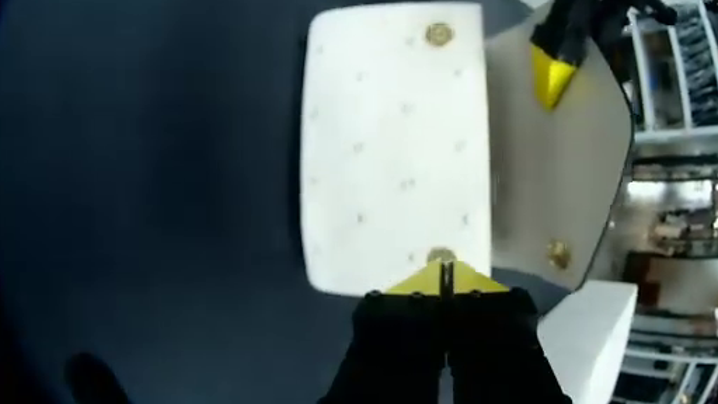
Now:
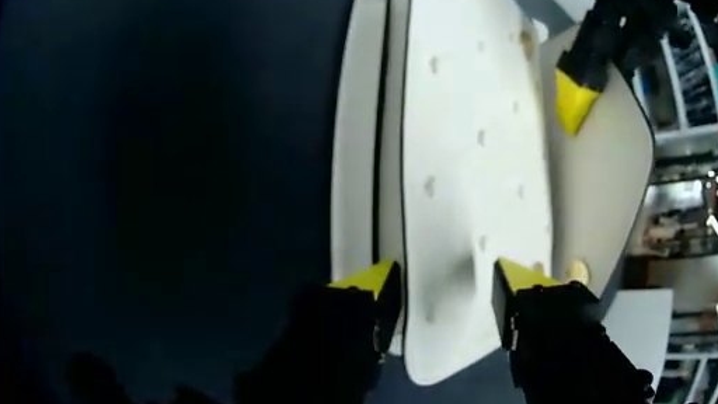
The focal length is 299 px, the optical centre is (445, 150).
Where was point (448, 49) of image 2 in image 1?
[348, 71]
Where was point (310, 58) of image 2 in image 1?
[273, 76]
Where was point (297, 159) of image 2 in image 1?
[263, 139]
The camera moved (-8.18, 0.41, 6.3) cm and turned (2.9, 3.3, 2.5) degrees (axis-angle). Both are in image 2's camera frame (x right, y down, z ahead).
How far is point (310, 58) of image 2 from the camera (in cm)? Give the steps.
In image 1: (273, 76)
Lens distortion: too large to triangulate
Depth by eye ≈ 13.4 cm
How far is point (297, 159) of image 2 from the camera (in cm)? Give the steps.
In image 1: (263, 139)
Lens distortion: too large to triangulate
Depth by eye ≈ 12.5 cm
